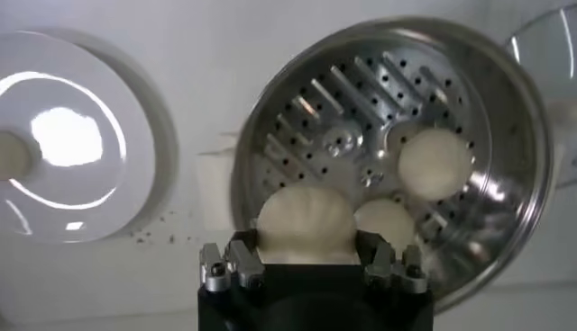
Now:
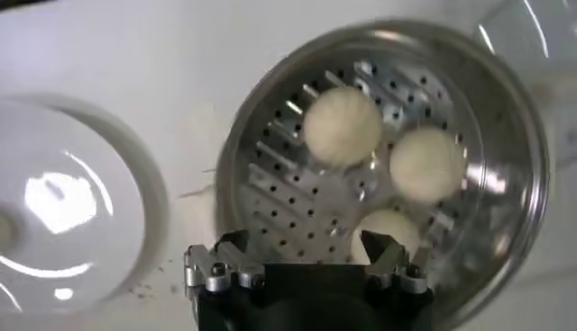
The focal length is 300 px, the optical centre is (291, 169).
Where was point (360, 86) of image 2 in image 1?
[385, 78]
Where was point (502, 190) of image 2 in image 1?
[501, 199]
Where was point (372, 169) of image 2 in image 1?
[381, 160]
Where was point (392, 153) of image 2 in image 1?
[404, 148]
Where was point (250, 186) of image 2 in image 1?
[264, 156]
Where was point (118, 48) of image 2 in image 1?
out of view
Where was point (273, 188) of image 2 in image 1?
[285, 161]
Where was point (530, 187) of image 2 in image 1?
[527, 202]
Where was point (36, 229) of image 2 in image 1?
[51, 162]
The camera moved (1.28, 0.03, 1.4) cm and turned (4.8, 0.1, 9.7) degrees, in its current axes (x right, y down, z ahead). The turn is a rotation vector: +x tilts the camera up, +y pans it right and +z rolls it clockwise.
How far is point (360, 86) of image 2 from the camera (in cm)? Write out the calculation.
In image 1: (385, 78)
Lens distortion: small
Without the rotation = (385, 78) rotated by (-4.8, -0.1, -9.7) degrees = (368, 91)
Parallax in x = 368 - 360 = 8 px, too small to triangulate
Depth by eye ≈ 30.9 cm
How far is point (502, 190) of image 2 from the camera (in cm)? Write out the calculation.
In image 1: (501, 199)
Lens distortion: small
Without the rotation = (501, 199) rotated by (-4.8, -0.1, -9.7) degrees = (506, 188)
Parallax in x = 506 - 502 = 4 px, too small to triangulate
Depth by eye ≈ 31.0 cm
